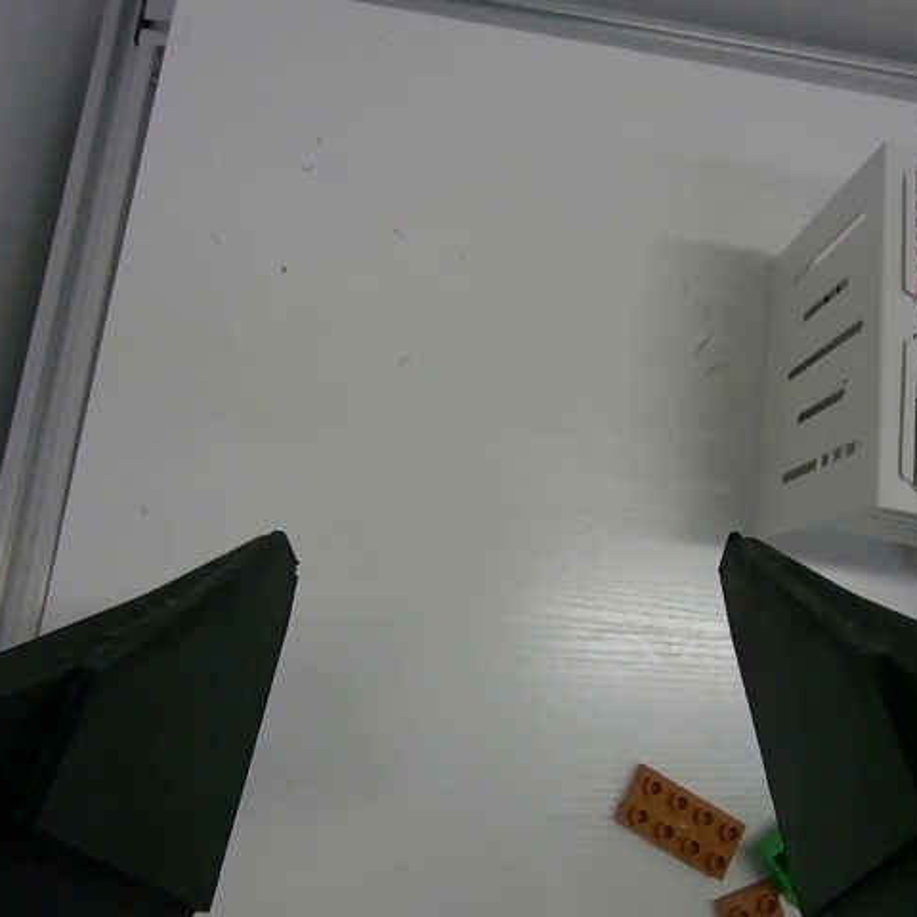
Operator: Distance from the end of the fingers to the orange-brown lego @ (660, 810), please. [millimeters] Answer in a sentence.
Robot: The Euclidean distance from the gripper fingertips to the orange-brown lego @ (660, 810) is 304 mm.
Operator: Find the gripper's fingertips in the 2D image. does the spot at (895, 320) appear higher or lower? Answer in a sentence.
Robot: In the 2D image, the spot at (895, 320) appears higher than the gripper's fingertips.
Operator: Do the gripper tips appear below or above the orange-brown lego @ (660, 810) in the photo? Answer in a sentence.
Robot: In the photo, the gripper tips are above the orange-brown lego @ (660, 810).
